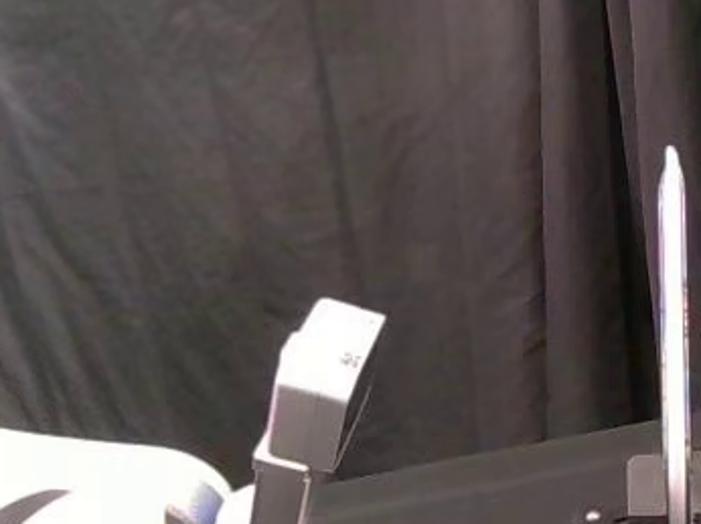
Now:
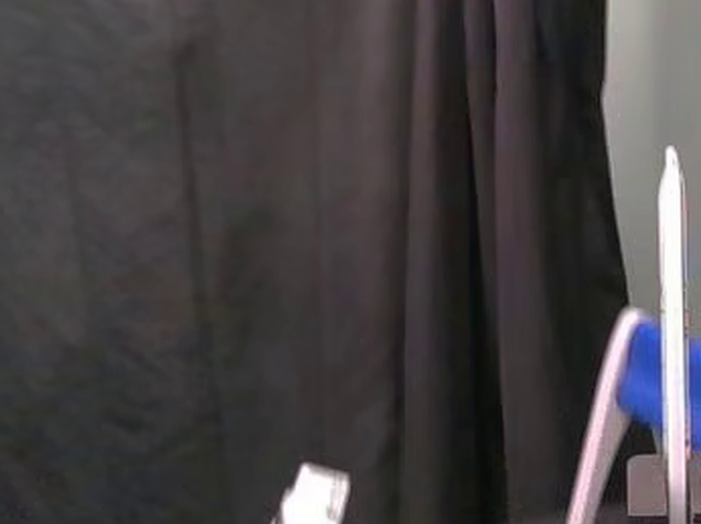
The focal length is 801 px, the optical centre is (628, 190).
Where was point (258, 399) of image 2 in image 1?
[403, 290]
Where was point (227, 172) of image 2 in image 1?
[356, 53]
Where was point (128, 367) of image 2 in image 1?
[279, 258]
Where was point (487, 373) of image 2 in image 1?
[634, 256]
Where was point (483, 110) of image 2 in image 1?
out of view
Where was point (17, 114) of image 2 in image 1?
[155, 6]
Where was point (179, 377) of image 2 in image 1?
[326, 268]
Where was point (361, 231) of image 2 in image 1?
[494, 108]
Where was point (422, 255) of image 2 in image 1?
[556, 127]
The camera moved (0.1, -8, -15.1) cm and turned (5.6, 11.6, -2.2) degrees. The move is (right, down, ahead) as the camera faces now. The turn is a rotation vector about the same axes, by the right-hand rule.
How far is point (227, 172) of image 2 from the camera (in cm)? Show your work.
Match in image 1: (356, 53)
Lens distortion: small
With the camera's turn undone = (356, 53) rotated by (-5.6, -11.6, 2.2) degrees = (169, 109)
Shift in y = 109 - 172 = -63 px
Pixels from centre = 109 - 190 = -81 px
Depth = (focal length * move down - pixels from centre * move ahead) / shift = (801 * (-8) - (-81) * (-15.1)) / (-63) = (-6408 - 1223.1) / (-63) = -7631.1 / (-63) = 121.1 cm
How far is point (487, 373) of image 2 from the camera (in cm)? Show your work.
Match in image 1: (634, 256)
Lens distortion: small
With the camera's turn undone = (634, 256) rotated by (-5.6, -11.6, 2.2) degrees = (465, 335)
Shift in y = 335 - 373 = -38 px
Pixels from centre = 335 - 190 = 145 px
Depth = (focal length * move down - pixels from centre * move ahead) / shift = (801 * (-8) - 145 * (-15.1)) / (-38) = (-6408 - (-2189.5)) / (-38) = -4218.5 / (-38) = 111.0 cm
